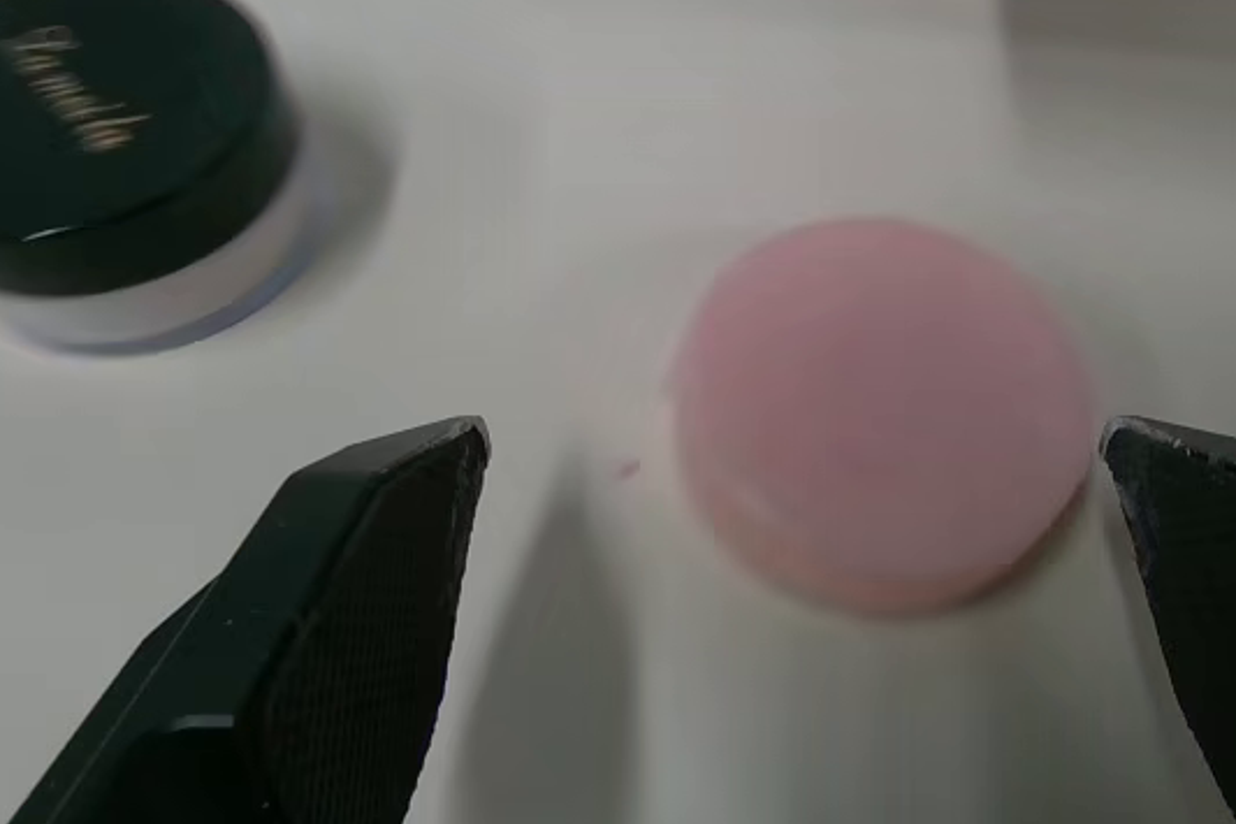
<question>Turning the picture a quarter turn counterclockwise, is the round pink makeup sponge then above or below the round compact?</question>
<answer>above</answer>
<question>In a mirror-image copy of this photo, is the round compact to the right or left of the round pink makeup sponge?</question>
<answer>right</answer>
<question>Rejecting the object shown higher in the frame, which of the round pink makeup sponge or the round compact would be chosen?</question>
<answer>the round pink makeup sponge</answer>
<question>Scrolling through this picture from its upper end, which of the round pink makeup sponge or the round compact do you come across first?</question>
<answer>the round compact</answer>
